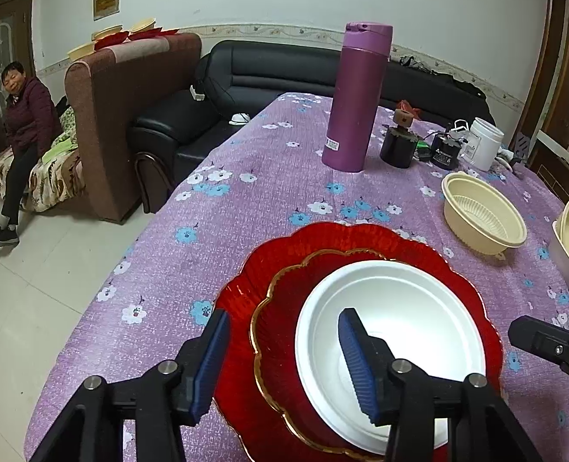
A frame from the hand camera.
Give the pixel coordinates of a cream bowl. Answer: (484, 213)
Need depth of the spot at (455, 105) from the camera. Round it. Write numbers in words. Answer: Forty-nine inches.
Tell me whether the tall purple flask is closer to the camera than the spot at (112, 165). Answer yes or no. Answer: Yes.
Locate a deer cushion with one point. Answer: Not found.
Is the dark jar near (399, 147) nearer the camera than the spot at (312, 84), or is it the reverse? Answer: The dark jar near (399, 147).
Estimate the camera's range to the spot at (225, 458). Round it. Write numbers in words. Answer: Four inches.
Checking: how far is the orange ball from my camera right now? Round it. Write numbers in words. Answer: Not visible.
